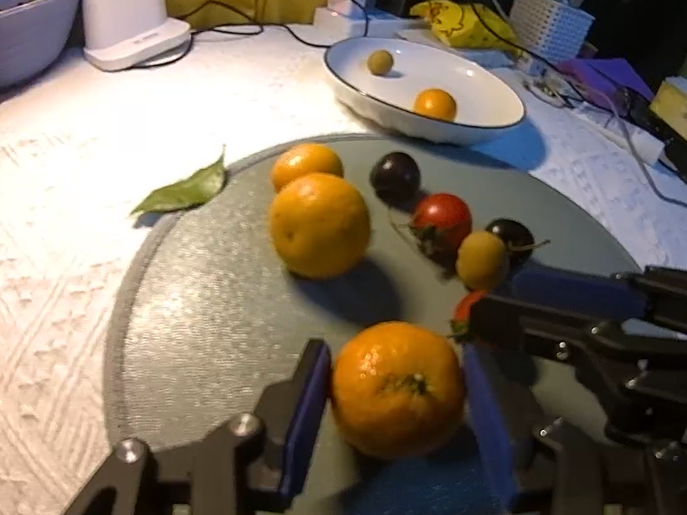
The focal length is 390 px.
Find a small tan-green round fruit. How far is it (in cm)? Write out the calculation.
Position in the image: (480, 266)
Opposite edges: (456, 260), (509, 260)
Apparent size = 509 - 456 = 53 px
Actual size ~ 2.5 cm
Depth = focal length * actual size / apparent size = 390 * 2.5 / 53 = 18.4 cm
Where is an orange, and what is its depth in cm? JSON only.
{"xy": [398, 388], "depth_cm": 10.3}
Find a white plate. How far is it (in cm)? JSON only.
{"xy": [487, 104], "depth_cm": 34.6}
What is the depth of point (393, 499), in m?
0.116
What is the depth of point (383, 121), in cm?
26.5
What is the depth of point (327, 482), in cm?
11.5
